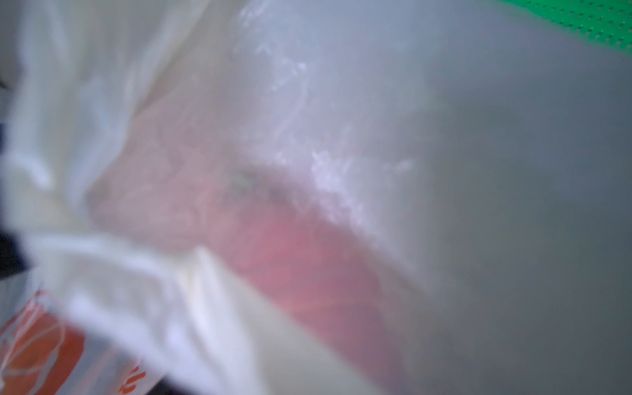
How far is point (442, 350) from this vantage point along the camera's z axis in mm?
76

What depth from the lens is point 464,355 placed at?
0.131 meters

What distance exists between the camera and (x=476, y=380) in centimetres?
6.3

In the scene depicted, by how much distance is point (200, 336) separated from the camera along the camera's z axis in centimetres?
10.3

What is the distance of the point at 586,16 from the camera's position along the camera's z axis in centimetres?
17.7
